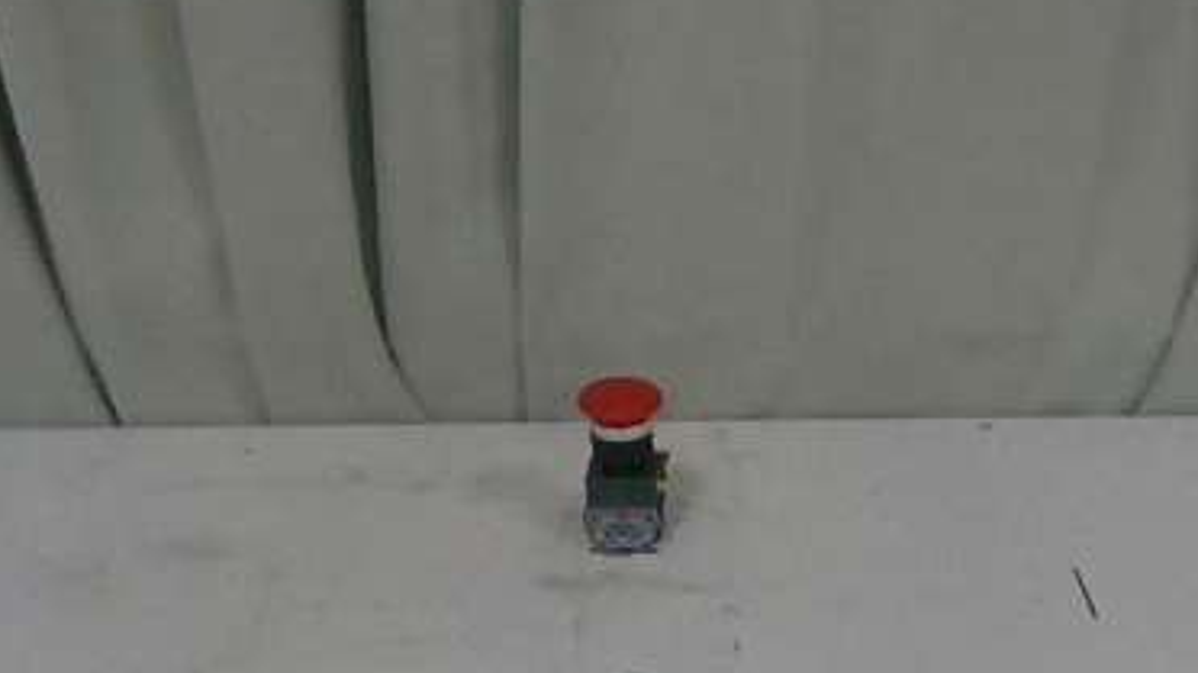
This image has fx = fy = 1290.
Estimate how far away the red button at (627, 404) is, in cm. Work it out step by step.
Real size ≈ 3.7 cm
Edges: (578, 404), (661, 404)
Size in pixels = 661 − 578 = 83 px
Distance from the camera = focal length × real size ÷ size in pixels = 1290 × 3.7 ÷ 83 = 57.5 cm
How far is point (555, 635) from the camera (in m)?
0.541
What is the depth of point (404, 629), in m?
0.547
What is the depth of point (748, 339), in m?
0.664
